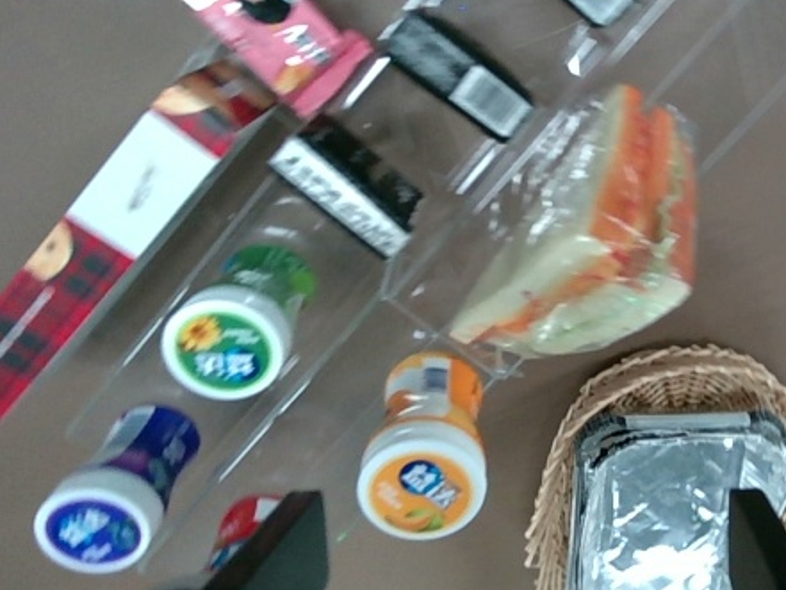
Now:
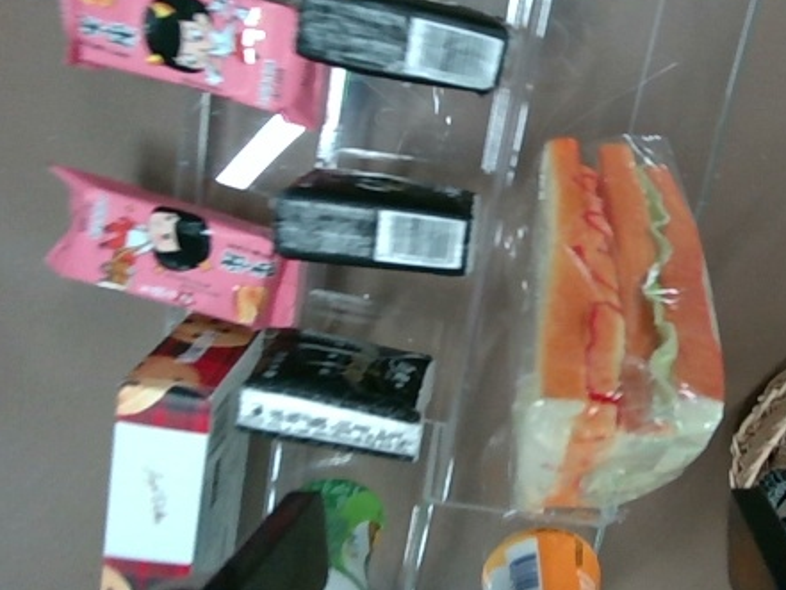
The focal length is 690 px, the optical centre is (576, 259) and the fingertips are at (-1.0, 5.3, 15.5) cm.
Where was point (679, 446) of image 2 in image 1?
[633, 315]
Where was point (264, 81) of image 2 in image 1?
out of view
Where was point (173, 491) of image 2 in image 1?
[159, 191]
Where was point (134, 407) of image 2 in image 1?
[171, 106]
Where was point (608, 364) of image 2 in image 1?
[630, 235]
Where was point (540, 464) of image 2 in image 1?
[525, 290]
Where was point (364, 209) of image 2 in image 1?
[464, 57]
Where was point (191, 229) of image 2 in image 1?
out of view
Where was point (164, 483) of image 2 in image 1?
[156, 181]
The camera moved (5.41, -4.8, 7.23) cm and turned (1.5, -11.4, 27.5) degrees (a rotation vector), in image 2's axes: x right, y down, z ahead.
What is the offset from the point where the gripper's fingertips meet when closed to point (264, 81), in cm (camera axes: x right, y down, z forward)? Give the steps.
In image 1: out of view, so can't triangulate
Depth ≈ 31.4 cm
Right of the camera = (x − centre x) × depth ÷ focal length = (264 − 576) × 31.4 ÷ 690 = -14.2 cm
Down from the camera = (y − centre y) × depth ÷ focal length = (81 − 259) × 31.4 ÷ 690 = -8.1 cm
Offset = (right, down, depth) − fingertips = (-14.2, -8.1, 31.4) − (-1.0, 5.3, 15.5) = (-13.2, -13.4, 15.9) cm
Is that point where the fingertips would close? no
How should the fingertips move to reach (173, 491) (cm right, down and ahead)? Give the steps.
In image 1: (159, 191)
Lens distortion: small
Without the rotation = (159, 191) rotated by (-1.5, 11.4, -27.5) degrees = (342, 366)
Shift in x = 342 − 173 = 169 px
Pixels from centre = 342 − 576 = -234 px
Depth = (focal length × move right − pixels from centre × move ahead) ÷ shift = (690 × 5.41 − (-234) × 7.23) ÷ 169 = (3732.9 − (-1691.82)) ÷ 169 = 5424.72 ÷ 169 = 32.1 cm
Right of the camera ≈ -19.0 cm
Down from the camera ≈ 10.9 cm
Offset = (right, down, depth) − fingertips = (-19.0, 10.9, 32.1) − (-1.0, 5.3, 15.5) = (-18.0, 5.6, 16.6) cm
Is that point where the fingertips would close? no
